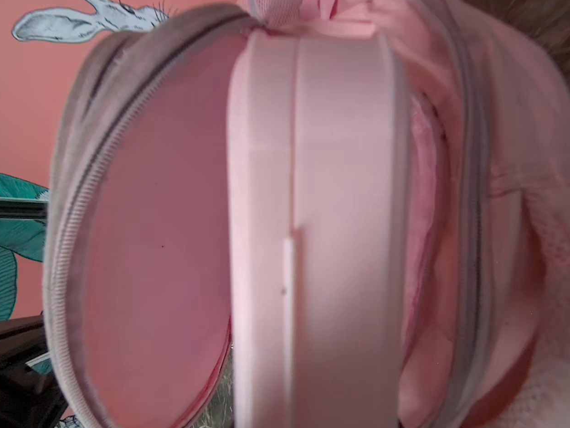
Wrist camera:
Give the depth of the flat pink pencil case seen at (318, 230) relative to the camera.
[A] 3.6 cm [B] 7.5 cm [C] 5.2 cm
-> C
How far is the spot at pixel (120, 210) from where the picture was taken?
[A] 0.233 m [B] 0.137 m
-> B
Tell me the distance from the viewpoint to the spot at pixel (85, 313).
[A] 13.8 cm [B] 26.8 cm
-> A
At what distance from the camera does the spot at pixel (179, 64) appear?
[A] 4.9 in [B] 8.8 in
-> A
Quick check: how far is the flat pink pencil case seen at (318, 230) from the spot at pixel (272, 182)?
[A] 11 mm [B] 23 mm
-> A
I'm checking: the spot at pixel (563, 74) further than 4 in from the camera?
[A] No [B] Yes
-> B
